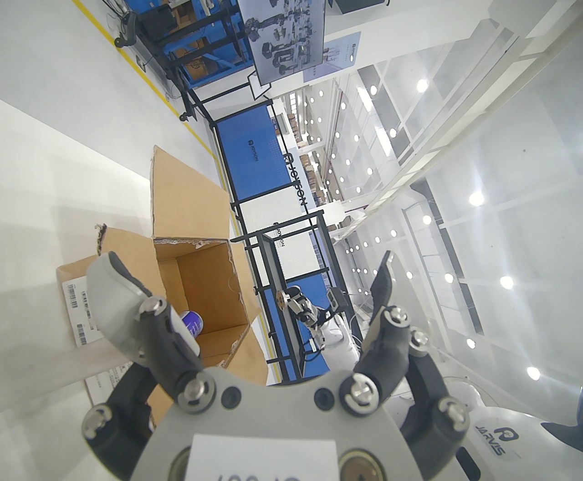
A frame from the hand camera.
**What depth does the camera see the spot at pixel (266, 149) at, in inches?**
I'd say 138.5 in.

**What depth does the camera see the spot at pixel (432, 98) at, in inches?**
I'd say 152.5 in.

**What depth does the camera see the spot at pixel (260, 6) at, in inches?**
I'd say 71.8 in.

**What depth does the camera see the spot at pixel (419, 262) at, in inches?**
I'd say 198.6 in.

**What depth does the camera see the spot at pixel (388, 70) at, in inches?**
I'd say 160.1 in.

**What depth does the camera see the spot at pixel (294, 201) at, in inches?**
I'd say 132.6 in.

